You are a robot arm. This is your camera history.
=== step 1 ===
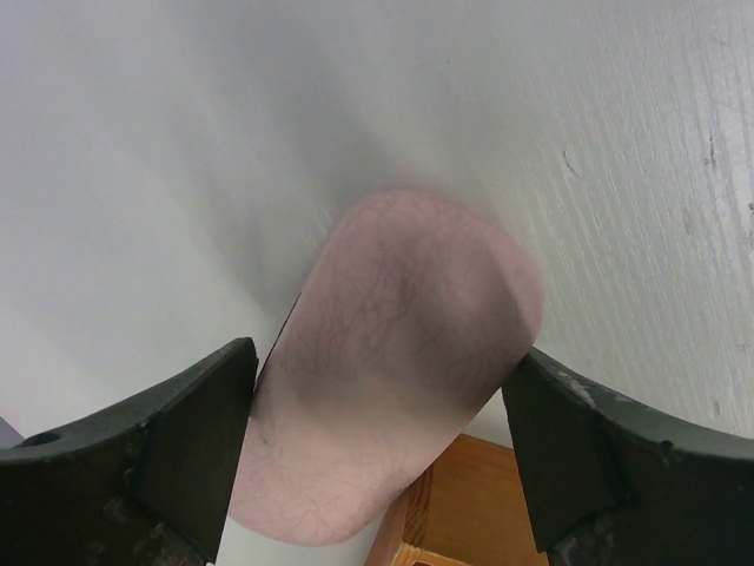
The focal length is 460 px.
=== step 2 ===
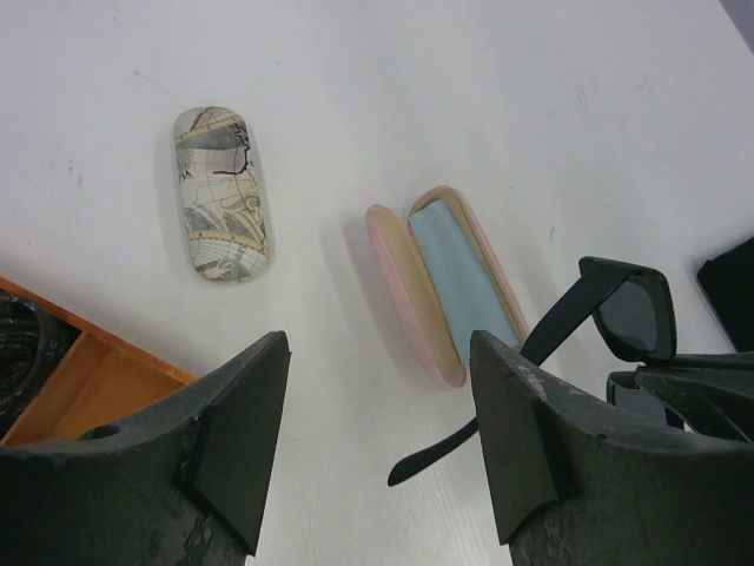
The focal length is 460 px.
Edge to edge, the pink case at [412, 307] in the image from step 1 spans 5.6 cm.
